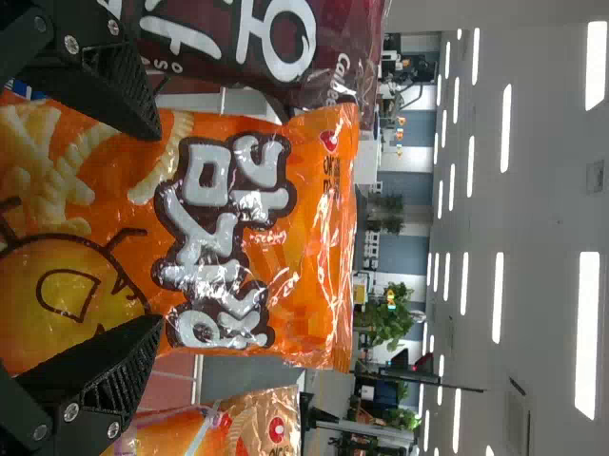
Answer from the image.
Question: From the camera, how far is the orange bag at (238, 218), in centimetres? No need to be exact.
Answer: The depth is 19 cm.

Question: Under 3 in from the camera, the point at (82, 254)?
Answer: no

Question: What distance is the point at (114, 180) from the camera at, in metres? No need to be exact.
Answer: It's about 0.18 m away.

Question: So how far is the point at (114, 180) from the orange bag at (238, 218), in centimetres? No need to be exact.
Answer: About 6 cm.

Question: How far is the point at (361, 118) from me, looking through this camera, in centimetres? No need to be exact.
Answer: The point at (361, 118) sits about 25 cm away.

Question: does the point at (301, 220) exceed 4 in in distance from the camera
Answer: yes

